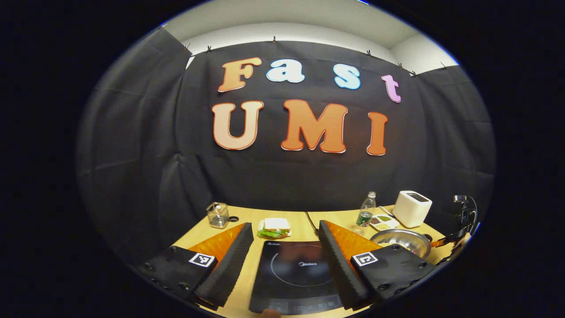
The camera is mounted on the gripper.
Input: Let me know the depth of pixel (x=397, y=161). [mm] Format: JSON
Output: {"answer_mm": 681}
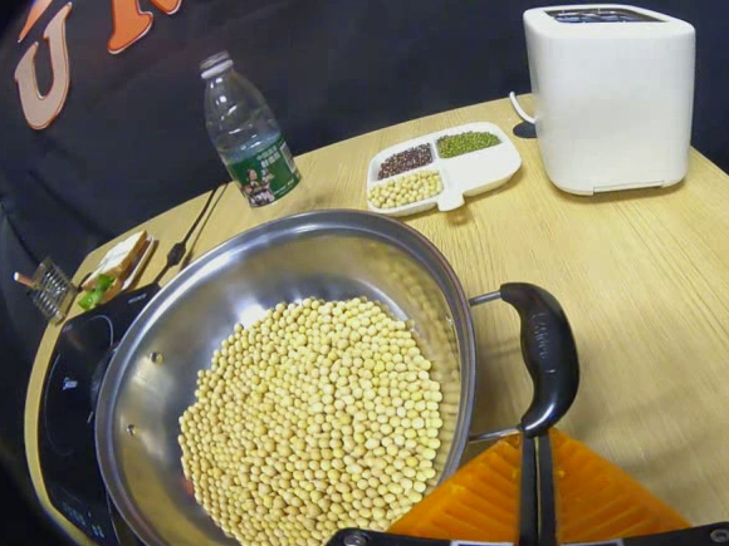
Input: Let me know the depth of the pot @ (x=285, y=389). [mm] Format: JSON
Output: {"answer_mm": 250}
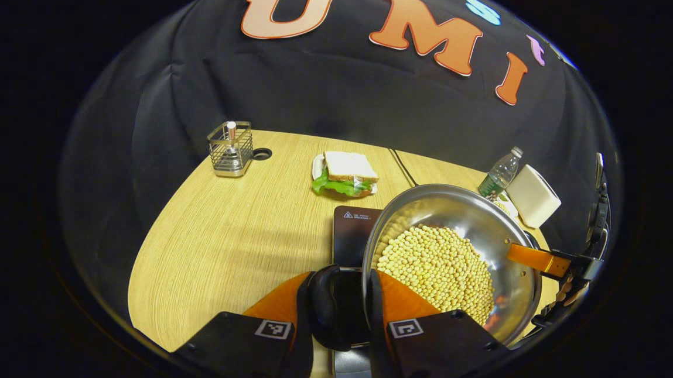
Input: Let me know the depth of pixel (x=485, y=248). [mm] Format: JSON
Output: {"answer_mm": 213}
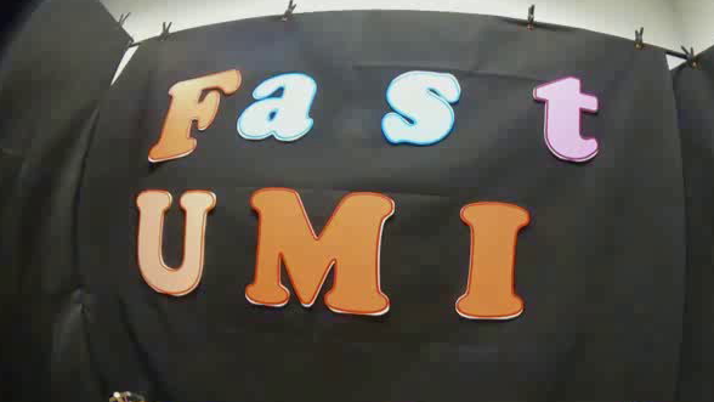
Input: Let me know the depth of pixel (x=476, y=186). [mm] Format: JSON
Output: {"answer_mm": 841}
